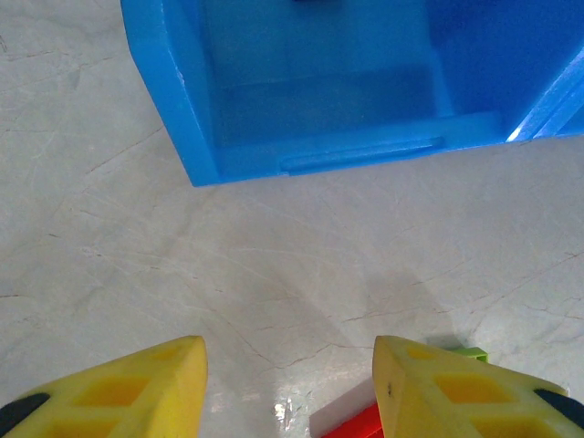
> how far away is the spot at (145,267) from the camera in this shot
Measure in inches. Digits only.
8.2
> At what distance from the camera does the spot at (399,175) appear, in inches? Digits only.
8.5
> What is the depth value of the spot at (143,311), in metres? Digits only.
0.210
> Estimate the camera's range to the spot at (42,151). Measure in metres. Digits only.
0.198
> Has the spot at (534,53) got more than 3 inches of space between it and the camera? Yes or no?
yes
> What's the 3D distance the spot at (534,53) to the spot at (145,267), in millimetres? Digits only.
213
